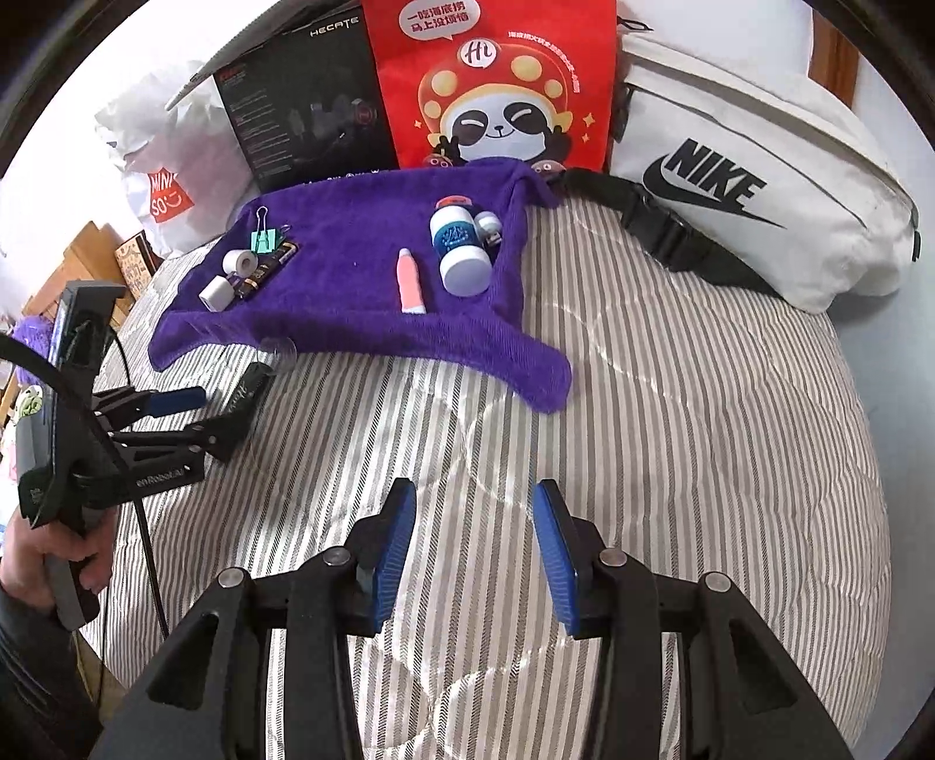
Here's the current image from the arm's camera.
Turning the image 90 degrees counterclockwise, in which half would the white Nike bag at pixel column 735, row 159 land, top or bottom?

top

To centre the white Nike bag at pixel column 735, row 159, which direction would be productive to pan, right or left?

right

